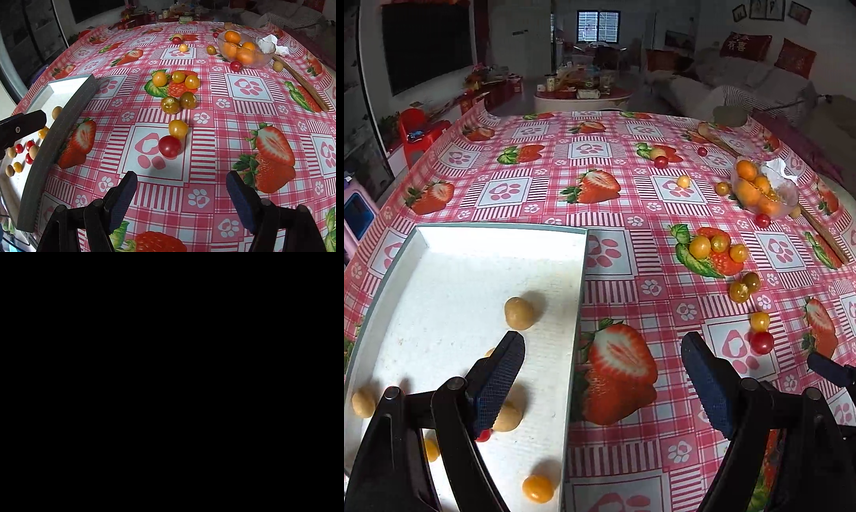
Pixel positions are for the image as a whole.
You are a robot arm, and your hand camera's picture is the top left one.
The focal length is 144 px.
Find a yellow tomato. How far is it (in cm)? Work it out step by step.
Location: (178, 129)
Edges: (169, 123), (186, 134)
Size in pixels = √((186 - 169)² + (134 - 123)²) = 20 px
Actual size ≈ 2.1 cm
Distance = focal length · actual size / size in pixels = 144 · 2.1 / 20 = 15.1 cm
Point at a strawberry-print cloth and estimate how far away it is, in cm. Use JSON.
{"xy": [250, 86], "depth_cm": 20.5}
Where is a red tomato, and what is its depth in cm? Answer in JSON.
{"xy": [170, 146], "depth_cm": 13.3}
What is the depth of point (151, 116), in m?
0.178
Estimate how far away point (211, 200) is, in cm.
11.9
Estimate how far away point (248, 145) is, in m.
0.148
